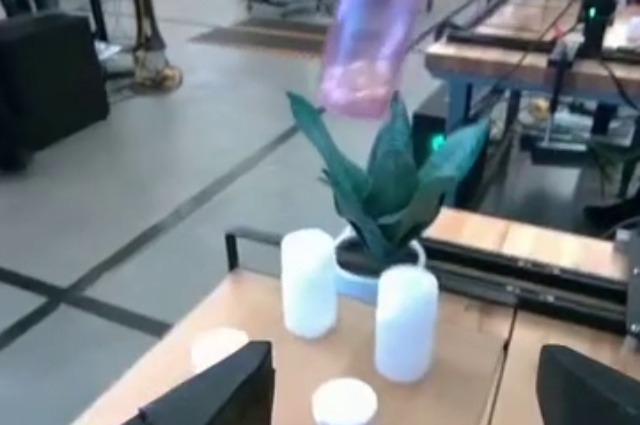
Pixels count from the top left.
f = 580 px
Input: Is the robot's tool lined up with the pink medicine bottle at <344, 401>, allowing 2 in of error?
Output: no
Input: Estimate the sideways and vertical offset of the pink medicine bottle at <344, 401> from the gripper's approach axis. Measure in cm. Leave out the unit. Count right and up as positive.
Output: (-1.9, -7.5)
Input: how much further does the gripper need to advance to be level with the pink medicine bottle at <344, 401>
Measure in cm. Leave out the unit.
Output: 10.8
